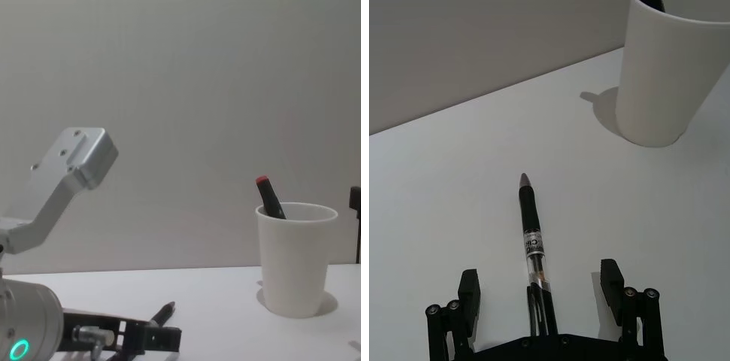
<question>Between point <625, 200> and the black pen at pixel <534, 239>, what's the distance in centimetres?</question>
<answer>Approx. 8.5 cm.</answer>
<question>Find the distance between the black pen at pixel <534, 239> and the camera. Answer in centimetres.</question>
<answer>Approx. 19.1 cm.</answer>
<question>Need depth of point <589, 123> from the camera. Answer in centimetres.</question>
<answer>Approx. 29.8 cm.</answer>
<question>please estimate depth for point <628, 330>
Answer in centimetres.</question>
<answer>Approx. 14.3 cm.</answer>
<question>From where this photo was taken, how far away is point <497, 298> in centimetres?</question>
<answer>Approx. 18.1 cm.</answer>
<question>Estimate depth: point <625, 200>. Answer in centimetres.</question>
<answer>Approx. 23.5 cm.</answer>
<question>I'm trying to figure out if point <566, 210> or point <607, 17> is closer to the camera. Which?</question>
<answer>Point <566, 210>.</answer>
